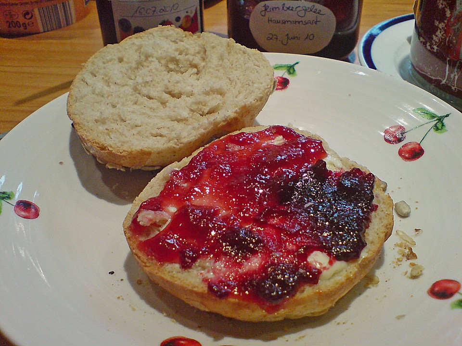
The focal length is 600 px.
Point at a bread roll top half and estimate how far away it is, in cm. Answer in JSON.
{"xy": [165, 95], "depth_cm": 25.1}
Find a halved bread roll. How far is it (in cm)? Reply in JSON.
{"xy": [260, 225], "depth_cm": 19.8}
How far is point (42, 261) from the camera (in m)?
0.210
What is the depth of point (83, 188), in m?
0.242
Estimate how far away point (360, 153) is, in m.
0.254
